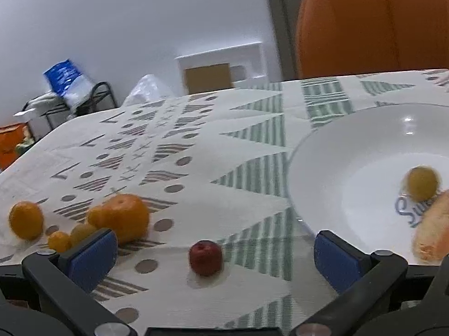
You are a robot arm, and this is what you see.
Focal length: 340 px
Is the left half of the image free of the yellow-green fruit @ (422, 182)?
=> yes
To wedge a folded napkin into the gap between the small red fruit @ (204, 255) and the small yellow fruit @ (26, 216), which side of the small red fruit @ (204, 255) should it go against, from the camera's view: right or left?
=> left
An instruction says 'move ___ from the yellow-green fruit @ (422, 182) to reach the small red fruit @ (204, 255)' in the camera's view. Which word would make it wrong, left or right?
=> right
